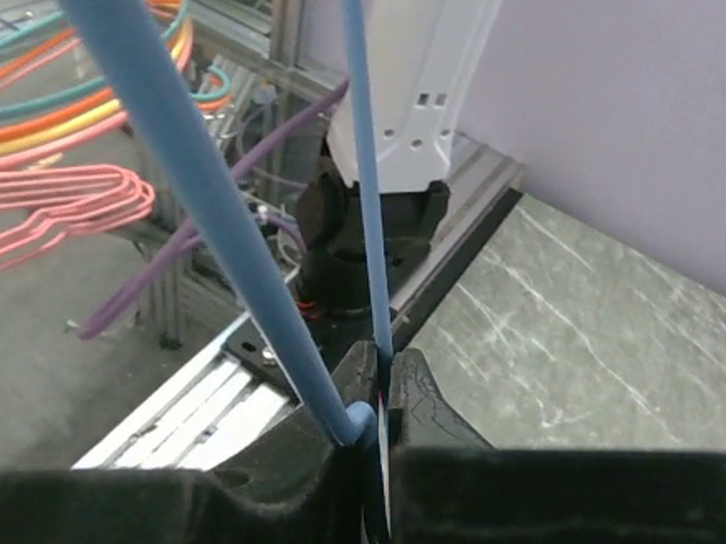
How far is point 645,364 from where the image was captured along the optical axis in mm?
532

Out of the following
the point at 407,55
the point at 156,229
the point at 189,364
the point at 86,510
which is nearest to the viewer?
the point at 86,510

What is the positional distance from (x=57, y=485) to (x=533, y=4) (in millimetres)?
650

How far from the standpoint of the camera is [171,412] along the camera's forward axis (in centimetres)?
42.1

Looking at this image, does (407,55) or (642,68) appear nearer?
(407,55)

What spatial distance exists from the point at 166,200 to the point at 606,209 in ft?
1.431

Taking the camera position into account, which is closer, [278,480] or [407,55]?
[278,480]

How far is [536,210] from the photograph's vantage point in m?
0.658

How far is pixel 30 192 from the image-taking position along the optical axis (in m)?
0.516

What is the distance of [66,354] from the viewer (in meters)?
0.438

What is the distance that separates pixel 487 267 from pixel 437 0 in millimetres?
321

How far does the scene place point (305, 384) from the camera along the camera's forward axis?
82 millimetres

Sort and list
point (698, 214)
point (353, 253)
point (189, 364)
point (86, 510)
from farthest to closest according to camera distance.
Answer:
point (698, 214), point (189, 364), point (353, 253), point (86, 510)

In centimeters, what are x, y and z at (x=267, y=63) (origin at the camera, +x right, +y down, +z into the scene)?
(-10.9, -23.9, 75.9)

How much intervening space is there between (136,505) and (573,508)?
22 millimetres

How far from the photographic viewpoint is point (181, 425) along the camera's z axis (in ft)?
1.370

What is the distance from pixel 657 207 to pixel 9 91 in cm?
62.6

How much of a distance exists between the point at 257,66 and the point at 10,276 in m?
0.393

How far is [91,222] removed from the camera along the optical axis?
0.514 m

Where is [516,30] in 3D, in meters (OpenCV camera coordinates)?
(0.150, -0.235, 0.625)

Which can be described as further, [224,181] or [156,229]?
[156,229]

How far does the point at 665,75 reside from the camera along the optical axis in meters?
0.570

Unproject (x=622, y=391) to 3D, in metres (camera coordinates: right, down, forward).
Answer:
(0.209, 0.096, 0.506)
